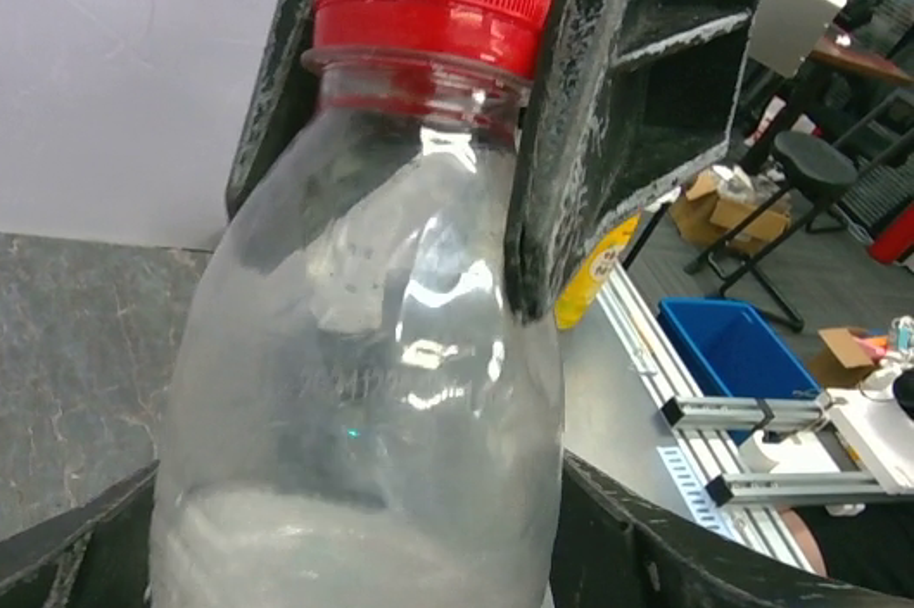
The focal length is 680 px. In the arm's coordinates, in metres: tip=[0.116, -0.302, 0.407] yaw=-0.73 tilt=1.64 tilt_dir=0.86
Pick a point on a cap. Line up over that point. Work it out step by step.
Cap: at (477, 7)
Going straight down, the gripper lands at: (363, 456)
Offset right in the image ≈ -0.009 m (measured in the arm's xy plane; from this camera angle, the point appears right of the landing spot)
Offset up in the image ≈ -0.003 m
Image right, in the arm's axes = (cos(yaw), sin(yaw)) = (cos(-0.73), sin(-0.73)) = (0.745, -0.667)
Image up, in the arm's axes = (-sin(yaw), cos(yaw)) = (0.667, 0.745)
Move = offset right · image right + offset up · image up = -0.009 · (0.745, -0.667) + (-0.003) · (0.667, 0.745) = (-0.009, 0.004) m
New position = tip + move = (0.116, -0.302) + (-0.009, 0.004) = (0.107, -0.298) m
Distance to move = √((-0.009)² + 0.004²) = 0.010 m
Lined up before moving (within 0.02 m)? 0.010 < 0.02, so yes
